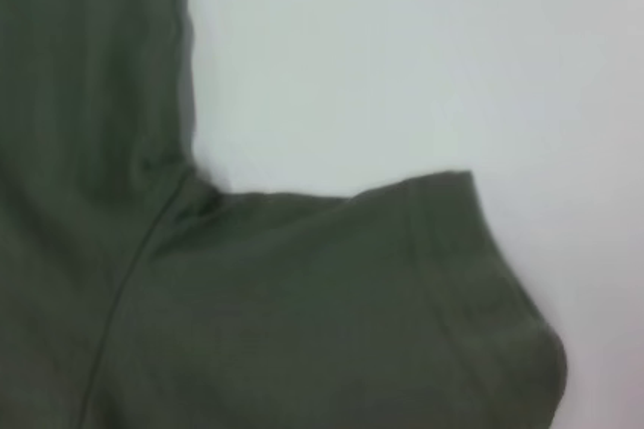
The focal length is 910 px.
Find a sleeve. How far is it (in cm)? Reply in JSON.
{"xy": [297, 334], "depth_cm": 27.7}
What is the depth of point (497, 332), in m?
0.261
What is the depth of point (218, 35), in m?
0.339
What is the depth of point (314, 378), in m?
0.268
